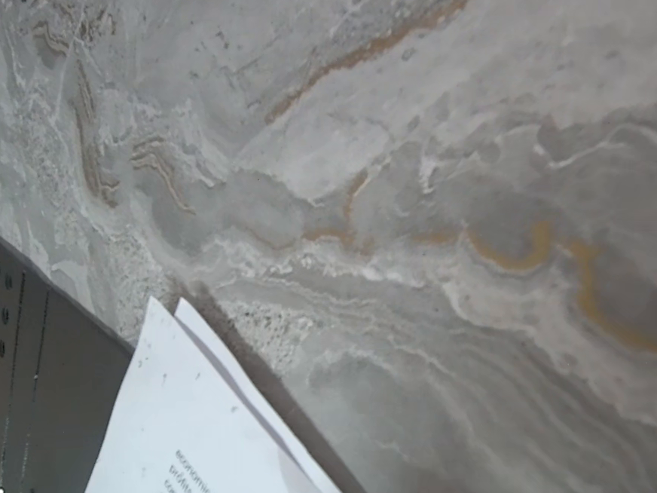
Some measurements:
1. What's the camera-distance offset of point <141, 46> beyond point <239, 46>? Reply in plain English.
Point <141, 46> is 1.2 inches farther back.
2. What's the camera-distance offset of point <51, 375> beyond point <189, 412>? Reply in plain English.
Point <51, 375> is 2.3 inches farther back.
3. What's the camera-distance offset of point <144, 427> beyond point <361, 7>? Reply in plain English.
Point <144, 427> is 1.5 inches farther back.
4. So how far away from us is point <448, 205> in this picture? Reply in plain English.
That's 3.9 inches.
5. Please compute the straight-line distance between point <144, 427> and point <448, 205>. Reply in plain English.
Looks like 4.5 inches.
6. How far is point <239, 46> from point <51, 375>? Reply in plain English.
5.5 inches
